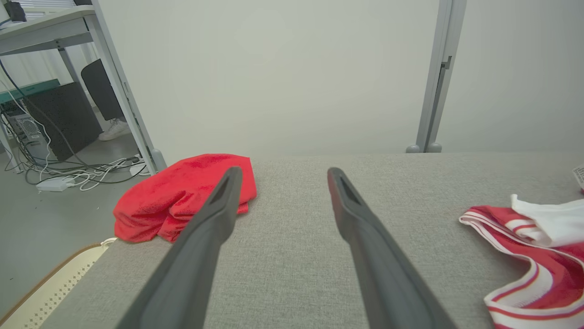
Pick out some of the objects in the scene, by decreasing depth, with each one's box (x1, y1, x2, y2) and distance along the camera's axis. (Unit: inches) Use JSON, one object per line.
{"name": "white shoe", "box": [98, 118, 131, 141], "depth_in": 72.5}
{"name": "black computer tower", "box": [3, 82, 102, 161], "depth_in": 59.7}
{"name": "white power strip", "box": [130, 163, 149, 176], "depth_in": 49.2}
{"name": "white power strip", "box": [36, 177, 71, 192], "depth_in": 46.1}
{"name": "red cloth", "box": [113, 154, 257, 242], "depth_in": 11.4}

